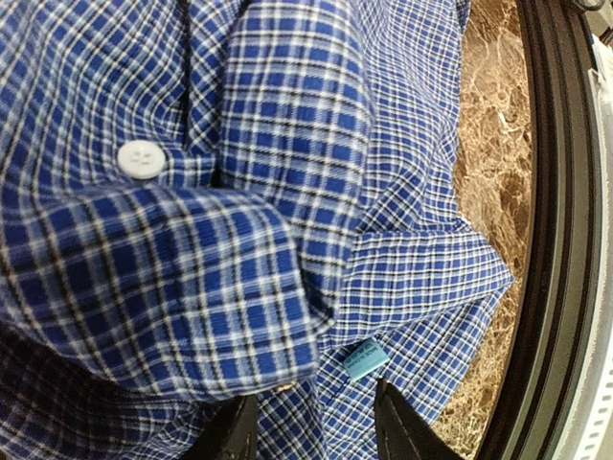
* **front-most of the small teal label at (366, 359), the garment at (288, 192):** the garment
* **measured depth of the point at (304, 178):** 2.9 inches
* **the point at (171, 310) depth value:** 2.2 inches
